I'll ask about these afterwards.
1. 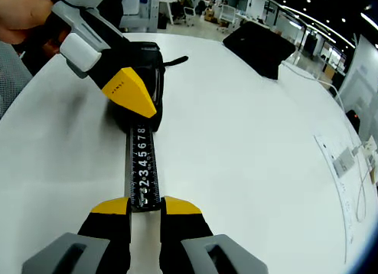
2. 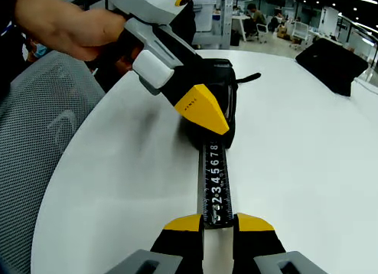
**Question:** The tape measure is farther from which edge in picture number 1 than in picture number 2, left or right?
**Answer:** right

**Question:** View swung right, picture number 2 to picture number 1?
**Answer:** yes

